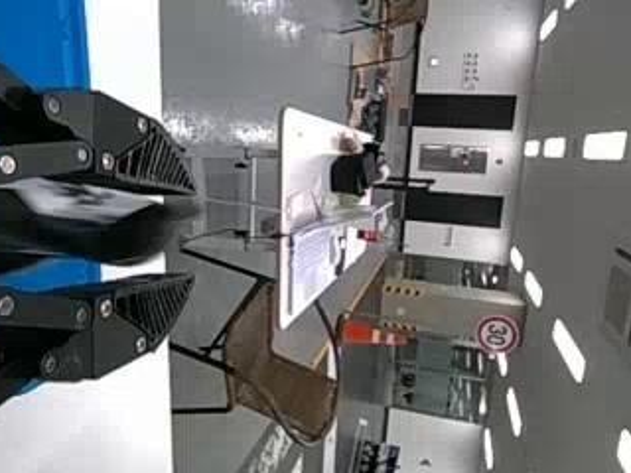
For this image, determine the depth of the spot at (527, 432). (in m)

6.3 m

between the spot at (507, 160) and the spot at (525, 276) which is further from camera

the spot at (507, 160)

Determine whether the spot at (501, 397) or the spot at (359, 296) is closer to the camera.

the spot at (359, 296)

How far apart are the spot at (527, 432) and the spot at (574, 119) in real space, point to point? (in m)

4.6 m

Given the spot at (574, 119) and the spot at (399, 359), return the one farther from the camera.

the spot at (399, 359)

